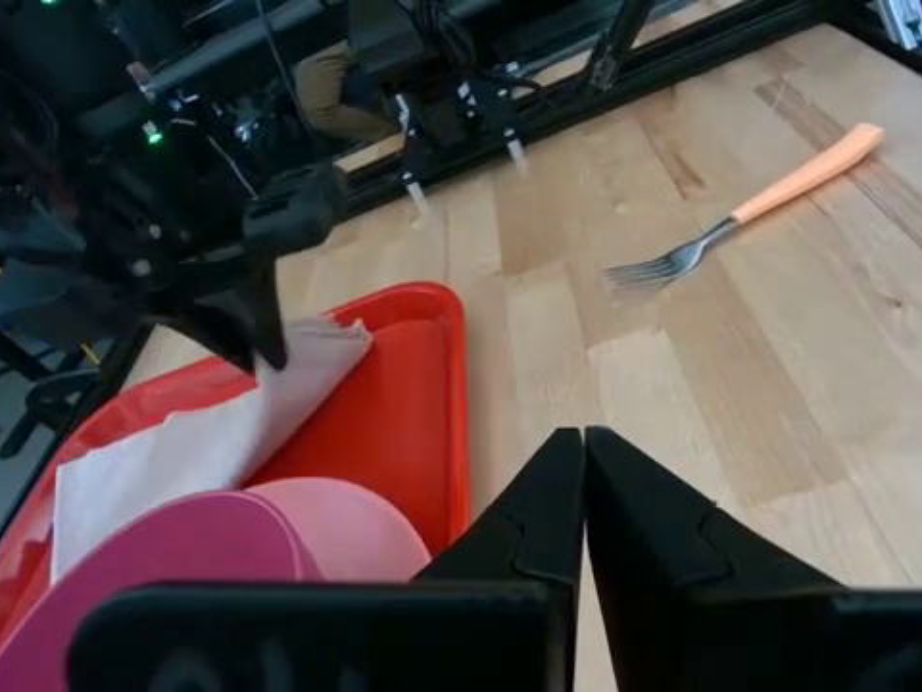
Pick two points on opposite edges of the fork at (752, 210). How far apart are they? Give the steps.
Actual size ≈ 19.5 cm
Opposite edges: (623, 284), (883, 135)
Size in the image = √((883 - 623)² + (284 - 135)²) = 300 px
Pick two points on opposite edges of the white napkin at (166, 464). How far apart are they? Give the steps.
Actual size ≈ 25.1 cm
Opposite edges: (54, 534), (369, 338)
Size in the image = √((369 - 54)² + (534 - 338)²) = 371 px
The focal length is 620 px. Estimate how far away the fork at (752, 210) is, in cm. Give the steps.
Distance from the camera = focal length · actual size / size in the image = 620 · 19.5 / 300 = 40.3 cm
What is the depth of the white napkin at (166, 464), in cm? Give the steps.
Distance from the camera = focal length · actual size / size in the image = 620 · 25.1 / 371 = 41.9 cm
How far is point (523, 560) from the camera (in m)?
0.06
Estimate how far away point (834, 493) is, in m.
0.26
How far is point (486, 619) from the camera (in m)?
0.04
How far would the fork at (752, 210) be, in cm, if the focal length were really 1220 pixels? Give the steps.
Distance from the camera = focal length · actual size / size in the image = 1220 · 19.5 / 300 = 79.3 cm
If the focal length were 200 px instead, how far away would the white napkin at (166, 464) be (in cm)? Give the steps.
Distance from the camera = focal length · actual size / size in the image = 200 · 25.1 / 371 = 13.5 cm
